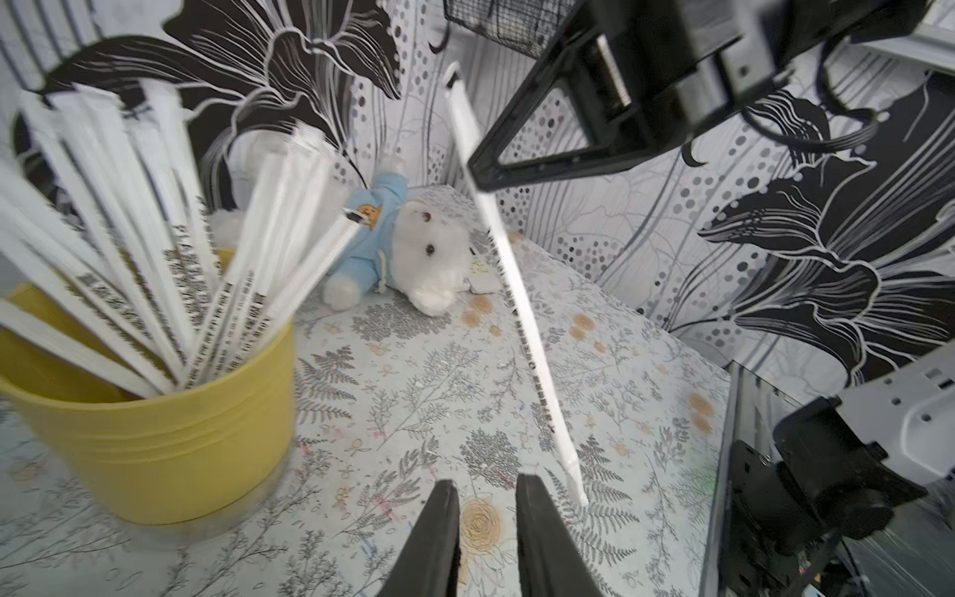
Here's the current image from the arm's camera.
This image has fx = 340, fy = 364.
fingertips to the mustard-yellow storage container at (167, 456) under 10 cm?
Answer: no
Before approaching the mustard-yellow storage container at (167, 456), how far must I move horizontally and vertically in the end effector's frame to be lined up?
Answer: 15.1 cm to the left and 4.7 cm down
